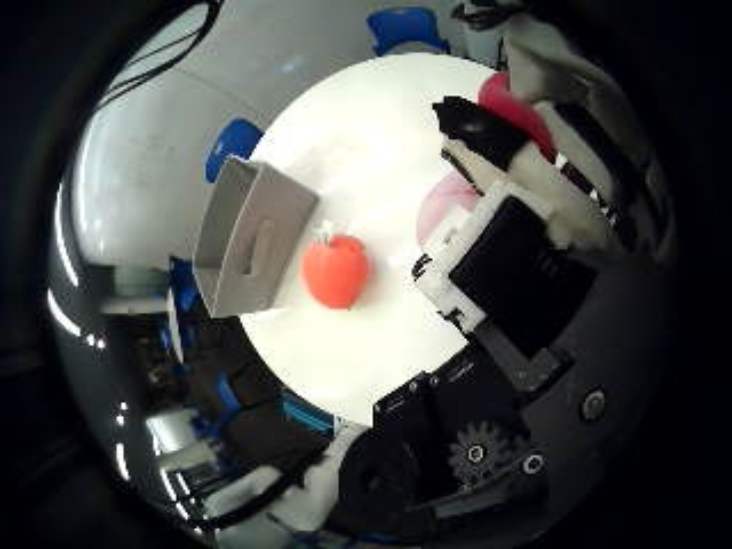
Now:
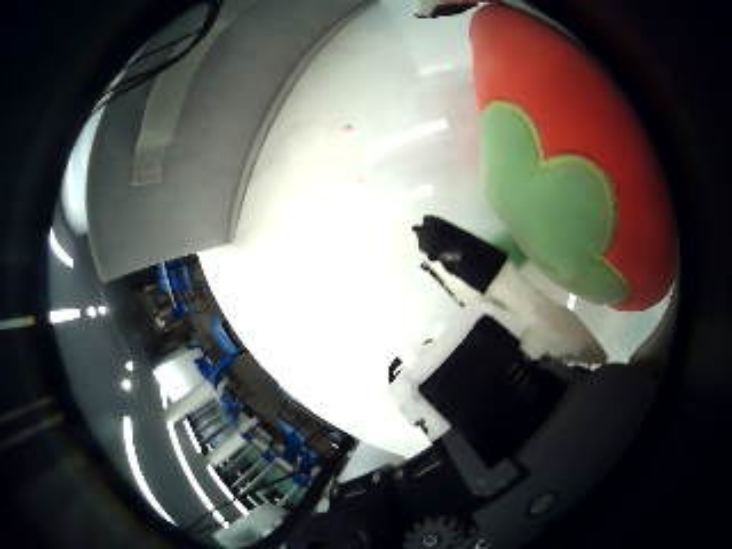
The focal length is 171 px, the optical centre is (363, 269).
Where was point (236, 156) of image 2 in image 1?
[276, 276]
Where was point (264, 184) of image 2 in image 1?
[287, 286]
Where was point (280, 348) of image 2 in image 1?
[290, 357]
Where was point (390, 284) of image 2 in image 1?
[326, 317]
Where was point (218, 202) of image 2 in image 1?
[268, 292]
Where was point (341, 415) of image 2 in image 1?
[319, 392]
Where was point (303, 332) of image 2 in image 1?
[301, 343]
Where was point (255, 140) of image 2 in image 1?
[282, 270]
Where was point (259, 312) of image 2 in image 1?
[281, 339]
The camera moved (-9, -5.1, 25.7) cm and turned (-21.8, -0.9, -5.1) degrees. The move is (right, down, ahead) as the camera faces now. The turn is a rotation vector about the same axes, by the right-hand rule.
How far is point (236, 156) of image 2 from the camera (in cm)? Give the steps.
In image 1: (276, 276)
Lens distortion: too large to triangulate
Depth ~ 10.6 cm
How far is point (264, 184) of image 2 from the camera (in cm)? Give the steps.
In image 1: (287, 286)
Lens distortion: too large to triangulate
Depth ~ 12.5 cm
